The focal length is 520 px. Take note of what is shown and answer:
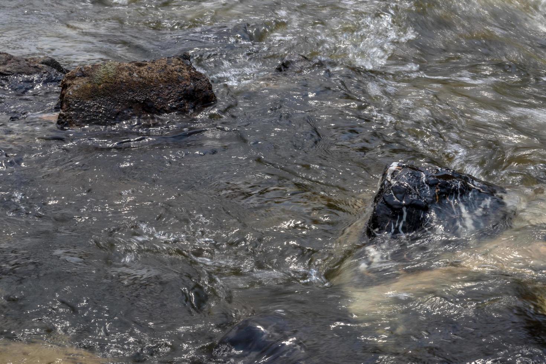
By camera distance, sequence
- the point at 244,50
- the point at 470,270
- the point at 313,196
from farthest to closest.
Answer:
the point at 244,50, the point at 313,196, the point at 470,270

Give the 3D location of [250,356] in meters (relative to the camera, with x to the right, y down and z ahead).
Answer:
(-0.10, 0.80, 2.36)

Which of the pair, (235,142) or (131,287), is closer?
(131,287)

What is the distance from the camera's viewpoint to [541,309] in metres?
2.52

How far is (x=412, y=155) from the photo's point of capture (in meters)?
4.64

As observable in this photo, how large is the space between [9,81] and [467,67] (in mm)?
5873

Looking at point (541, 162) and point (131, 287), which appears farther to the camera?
point (541, 162)

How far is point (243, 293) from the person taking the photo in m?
2.94

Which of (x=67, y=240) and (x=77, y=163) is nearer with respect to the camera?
(x=67, y=240)

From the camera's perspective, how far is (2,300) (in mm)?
2785

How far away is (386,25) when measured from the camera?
27.4 ft

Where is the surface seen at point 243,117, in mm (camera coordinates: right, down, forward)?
(-297, -652, 5215)

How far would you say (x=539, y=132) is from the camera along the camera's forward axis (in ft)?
17.7

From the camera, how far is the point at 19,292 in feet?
9.35

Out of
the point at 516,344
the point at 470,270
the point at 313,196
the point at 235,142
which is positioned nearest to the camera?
the point at 516,344

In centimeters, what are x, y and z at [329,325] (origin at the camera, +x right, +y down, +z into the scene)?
(28, 70, 253)

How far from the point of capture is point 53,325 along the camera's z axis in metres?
2.62

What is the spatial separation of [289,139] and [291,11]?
457cm

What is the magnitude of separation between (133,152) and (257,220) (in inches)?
58.5

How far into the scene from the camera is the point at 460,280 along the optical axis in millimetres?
2791

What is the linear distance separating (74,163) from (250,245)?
180cm

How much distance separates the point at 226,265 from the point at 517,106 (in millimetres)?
4544

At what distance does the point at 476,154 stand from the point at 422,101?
1296mm
